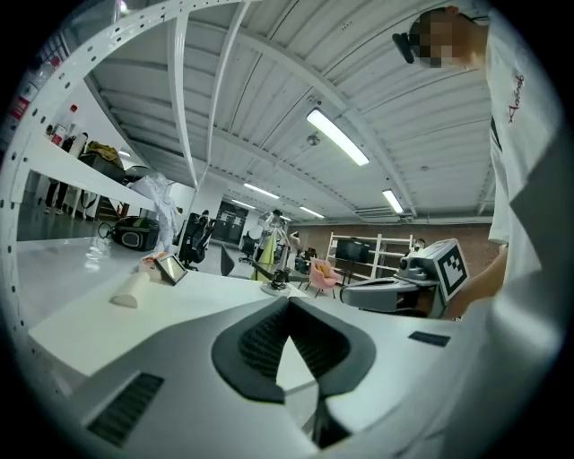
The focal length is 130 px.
[request] Am I right that the surface at column 388, row 150 is closer to the camera than the surface at column 257, row 177, or not?
A) No B) Yes
[reply] B) Yes
[request] Kindly provide the distance between the surface at column 388, row 150 and the surface at column 227, row 259.
A) 15.1 feet B) 9.7 feet
[reply] B) 9.7 feet
[request] What's the 3D distance the surface at column 222, row 196 to the surface at column 257, row 177?
A) 5.0 feet B) 8.8 feet
[reply] A) 5.0 feet
[request] Work out how far the surface at column 347, row 234 is from the camera's viewpoint.
A) 9.4 feet B) 15.9 feet C) 5.5 feet D) 3.3 feet
[reply] B) 15.9 feet
